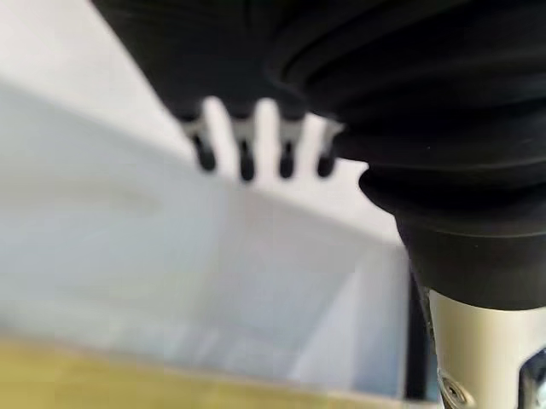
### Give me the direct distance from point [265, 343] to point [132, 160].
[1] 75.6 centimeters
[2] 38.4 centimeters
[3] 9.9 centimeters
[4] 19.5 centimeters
4

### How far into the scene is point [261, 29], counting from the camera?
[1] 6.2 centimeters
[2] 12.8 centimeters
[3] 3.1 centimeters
1

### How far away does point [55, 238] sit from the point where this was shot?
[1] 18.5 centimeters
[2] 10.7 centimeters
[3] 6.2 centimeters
1

